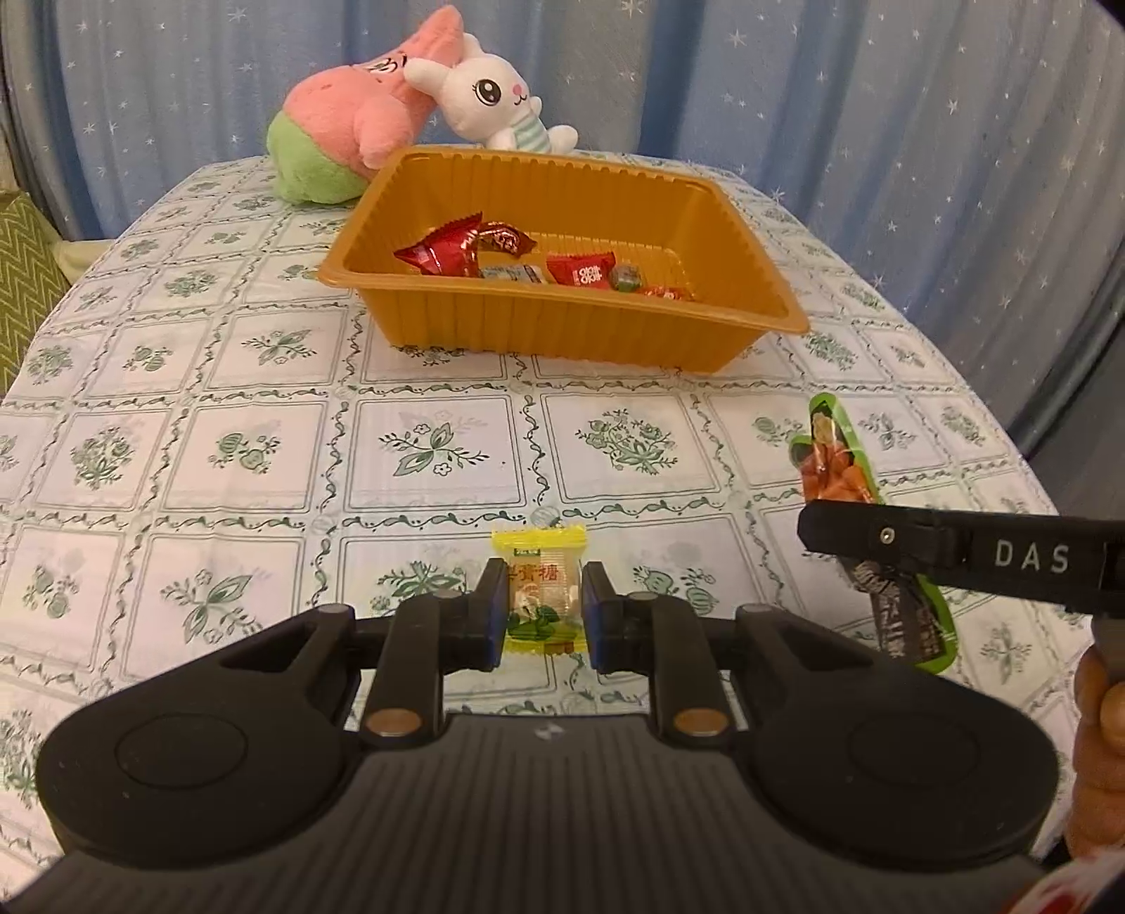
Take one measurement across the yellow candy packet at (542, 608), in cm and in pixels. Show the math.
Real size ≈ 3.5 cm
Edges: (538, 528), (545, 654)
Size in the image = √((545 - 538)² + (654 - 528)²) = 126 px
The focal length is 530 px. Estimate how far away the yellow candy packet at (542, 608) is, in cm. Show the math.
Depth = focal length · real size / size in the image = 530 · 3.5 / 126 = 14.7 cm
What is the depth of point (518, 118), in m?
0.444
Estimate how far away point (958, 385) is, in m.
0.369
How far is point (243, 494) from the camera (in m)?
0.219
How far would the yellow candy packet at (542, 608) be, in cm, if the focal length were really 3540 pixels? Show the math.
Depth = focal length · real size / size in the image = 3540 · 3.5 / 126 = 98.3 cm
